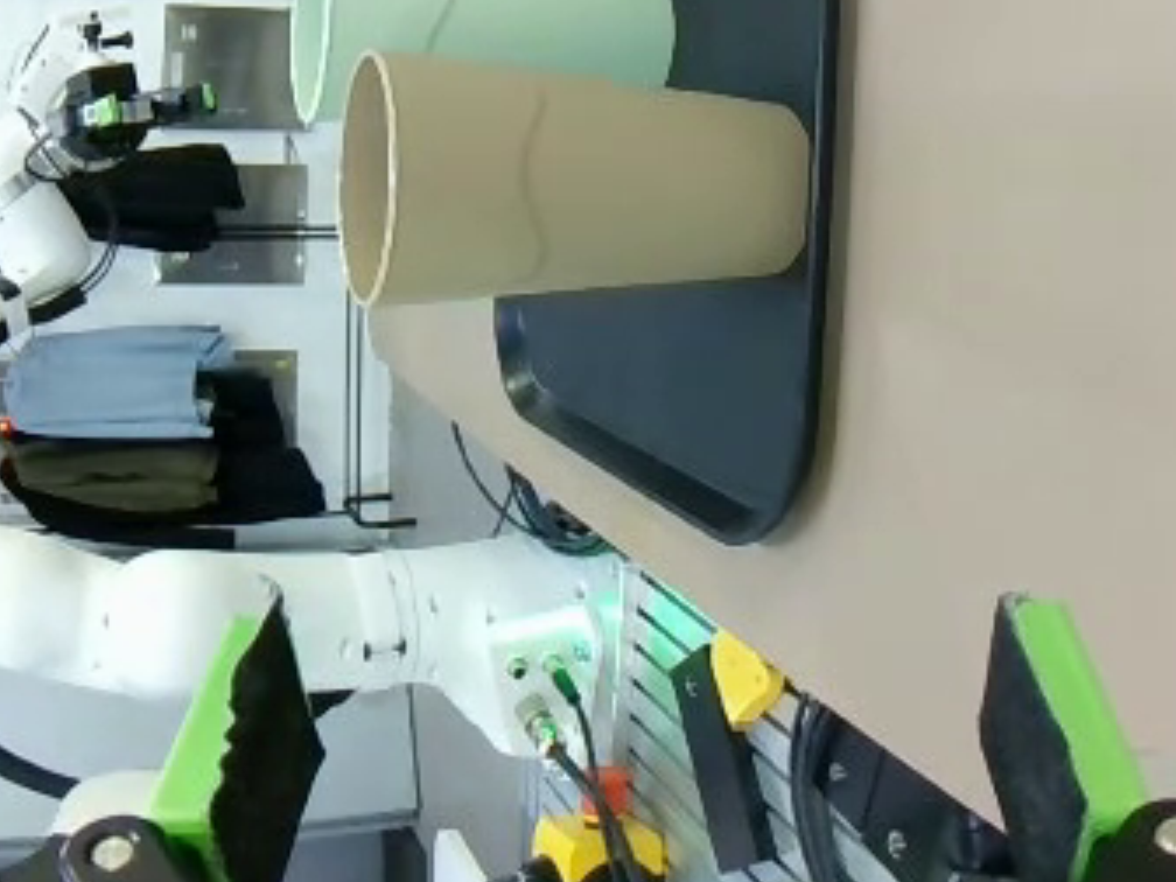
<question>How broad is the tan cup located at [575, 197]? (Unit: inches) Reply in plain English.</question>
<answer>To grasp the tan cup located at [575, 197], the gripper must open about 2.9 inches.</answer>
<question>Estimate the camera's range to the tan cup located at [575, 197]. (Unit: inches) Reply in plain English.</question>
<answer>Relative to the camera, the tan cup located at [575, 197] sits at a depth of 16.0 inches.</answer>
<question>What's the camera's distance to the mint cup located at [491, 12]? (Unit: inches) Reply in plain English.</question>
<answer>The distance from the camera to the mint cup located at [491, 12] is 20.1 inches.</answer>
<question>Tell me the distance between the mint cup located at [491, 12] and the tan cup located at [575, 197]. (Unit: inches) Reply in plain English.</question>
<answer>The actual distance between the mint cup located at [491, 12] and the tan cup located at [575, 197] is close to 5.5 inches.</answer>
